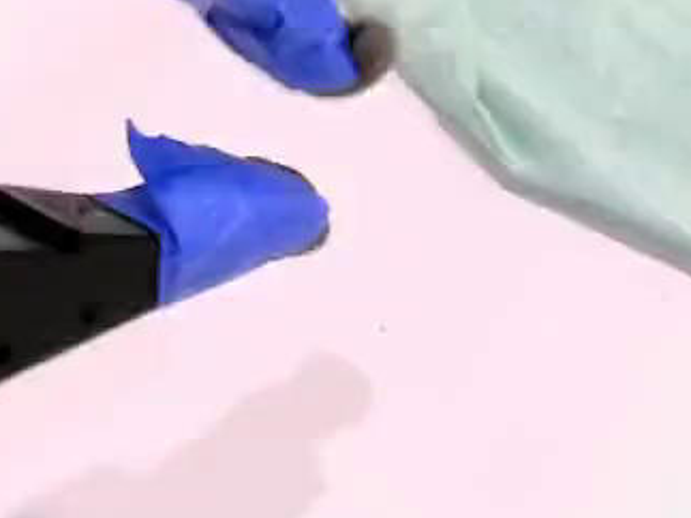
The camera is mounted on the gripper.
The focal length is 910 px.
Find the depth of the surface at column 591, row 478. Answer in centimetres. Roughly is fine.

Maybe 16 centimetres.

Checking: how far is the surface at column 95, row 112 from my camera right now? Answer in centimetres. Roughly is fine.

Its depth is about 22 centimetres.

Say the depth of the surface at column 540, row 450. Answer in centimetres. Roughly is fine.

Depth: 16 centimetres.

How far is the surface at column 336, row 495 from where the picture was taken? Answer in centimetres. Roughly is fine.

About 17 centimetres.

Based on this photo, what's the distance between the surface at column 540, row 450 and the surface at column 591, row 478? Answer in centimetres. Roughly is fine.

~1 centimetre

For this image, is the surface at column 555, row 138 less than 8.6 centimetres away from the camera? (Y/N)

N.

